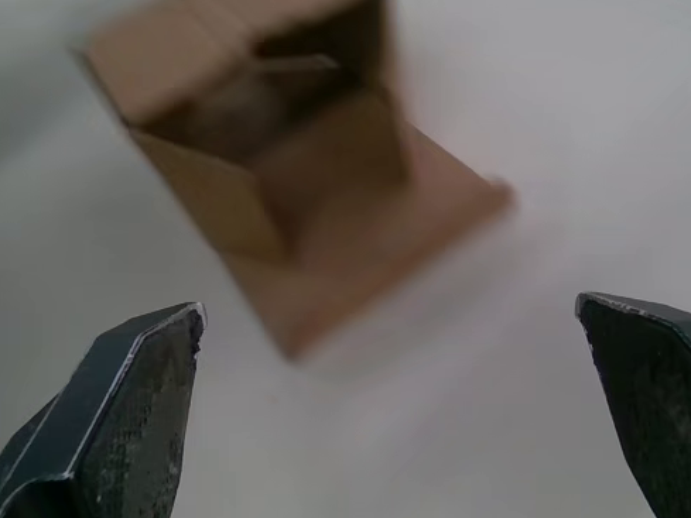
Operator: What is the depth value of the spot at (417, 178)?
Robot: about 8.4 in
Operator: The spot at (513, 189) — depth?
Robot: about 8.0 in
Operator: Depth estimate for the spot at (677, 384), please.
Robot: about 2.8 in
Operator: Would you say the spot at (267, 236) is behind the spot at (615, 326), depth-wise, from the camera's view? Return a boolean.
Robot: true
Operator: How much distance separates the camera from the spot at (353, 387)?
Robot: about 7.1 in
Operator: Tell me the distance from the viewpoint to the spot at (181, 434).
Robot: about 3.4 in
